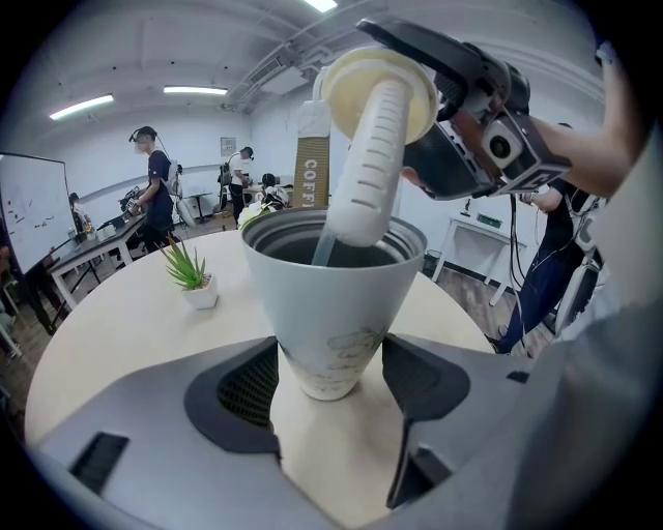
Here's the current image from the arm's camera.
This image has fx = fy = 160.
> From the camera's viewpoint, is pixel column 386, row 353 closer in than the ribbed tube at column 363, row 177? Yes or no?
No.
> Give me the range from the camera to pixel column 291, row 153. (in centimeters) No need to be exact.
Approximately 277 centimeters.
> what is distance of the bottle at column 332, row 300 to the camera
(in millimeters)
Approximately 46 millimeters.
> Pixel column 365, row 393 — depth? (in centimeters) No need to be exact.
Approximately 14 centimeters.
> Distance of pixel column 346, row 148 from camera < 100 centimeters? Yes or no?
No.
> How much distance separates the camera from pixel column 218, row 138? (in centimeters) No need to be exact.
Approximately 280 centimeters.
